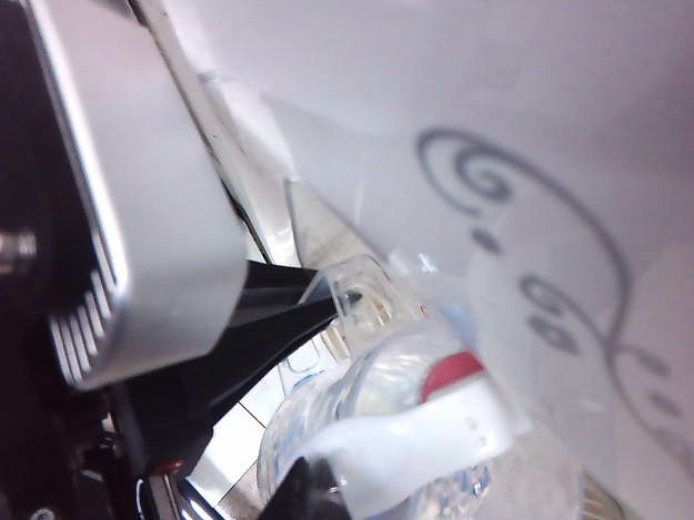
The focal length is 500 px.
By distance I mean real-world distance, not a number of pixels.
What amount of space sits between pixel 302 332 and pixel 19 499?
8.4 cm

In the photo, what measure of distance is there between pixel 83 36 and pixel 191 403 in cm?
9.1

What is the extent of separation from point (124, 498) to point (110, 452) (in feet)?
0.05

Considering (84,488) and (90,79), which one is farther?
(84,488)

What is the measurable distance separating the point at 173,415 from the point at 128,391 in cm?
1.4

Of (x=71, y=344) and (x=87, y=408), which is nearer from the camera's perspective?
(x=71, y=344)

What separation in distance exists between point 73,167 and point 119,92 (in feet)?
0.05

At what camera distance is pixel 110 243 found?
0.06m

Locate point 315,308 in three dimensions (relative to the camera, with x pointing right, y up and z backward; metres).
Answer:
(-0.011, -0.017, -0.172)

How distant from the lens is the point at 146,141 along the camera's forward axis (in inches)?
2.69

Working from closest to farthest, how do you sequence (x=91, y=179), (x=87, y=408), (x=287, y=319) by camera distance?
(x=91, y=179) → (x=87, y=408) → (x=287, y=319)

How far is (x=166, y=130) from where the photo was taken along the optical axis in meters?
0.07

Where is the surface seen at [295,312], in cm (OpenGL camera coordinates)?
(-1.7, -1.7, -16.6)

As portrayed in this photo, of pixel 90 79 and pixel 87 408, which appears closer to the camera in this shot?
pixel 90 79

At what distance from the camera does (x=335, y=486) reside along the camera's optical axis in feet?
0.28

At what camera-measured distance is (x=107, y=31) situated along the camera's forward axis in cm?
7.5

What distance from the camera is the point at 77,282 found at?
0.07 m

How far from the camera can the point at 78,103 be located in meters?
0.06

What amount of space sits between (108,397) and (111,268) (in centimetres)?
6.6

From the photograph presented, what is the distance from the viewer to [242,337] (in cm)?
14.9

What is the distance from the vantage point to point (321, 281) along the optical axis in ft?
0.59

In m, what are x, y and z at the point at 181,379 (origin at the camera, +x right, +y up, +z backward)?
(-0.043, -0.031, -0.131)

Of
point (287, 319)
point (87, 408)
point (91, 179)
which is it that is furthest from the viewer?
point (287, 319)
